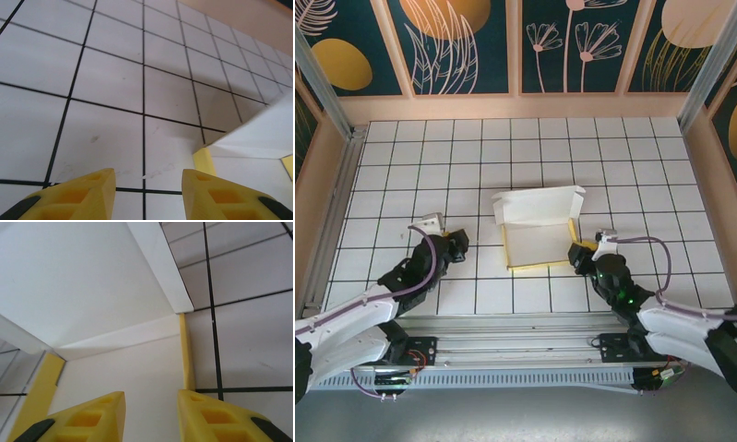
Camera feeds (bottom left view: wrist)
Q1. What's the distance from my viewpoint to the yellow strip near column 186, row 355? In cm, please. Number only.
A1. 15.8

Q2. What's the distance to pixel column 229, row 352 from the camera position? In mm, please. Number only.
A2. 170

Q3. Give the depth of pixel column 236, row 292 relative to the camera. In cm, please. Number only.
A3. 20.9

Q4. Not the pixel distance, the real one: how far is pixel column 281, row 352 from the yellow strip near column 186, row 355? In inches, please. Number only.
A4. 3.1

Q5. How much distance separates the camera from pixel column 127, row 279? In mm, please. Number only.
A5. 161

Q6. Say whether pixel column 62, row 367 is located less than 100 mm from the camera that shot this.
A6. Nope

